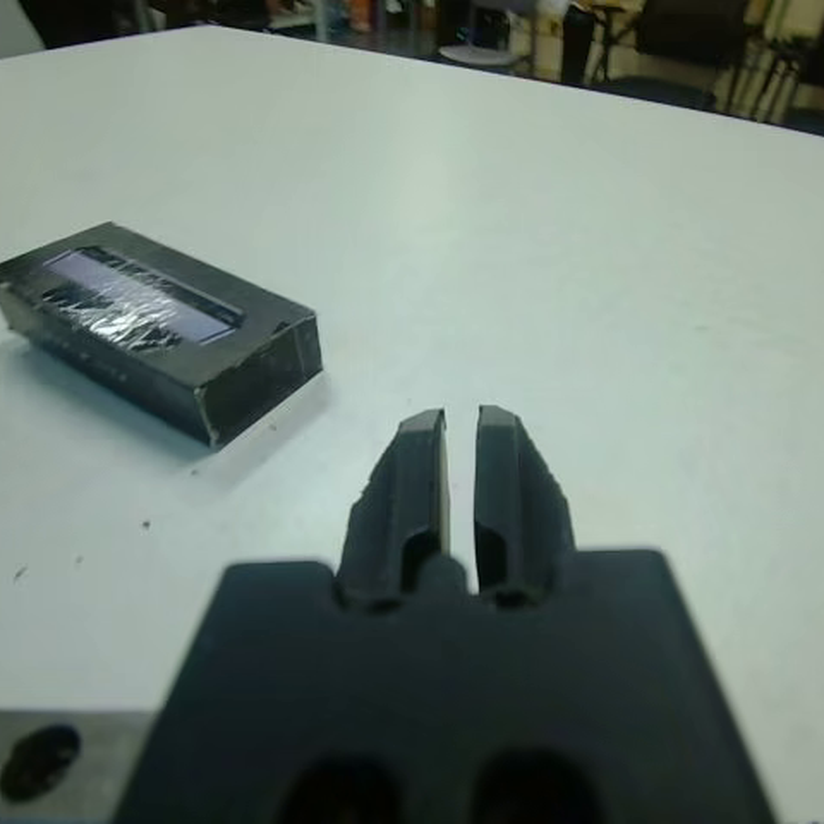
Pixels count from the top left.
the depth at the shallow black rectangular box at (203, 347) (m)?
about 0.168 m
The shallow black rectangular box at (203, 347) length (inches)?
about 5.0 in
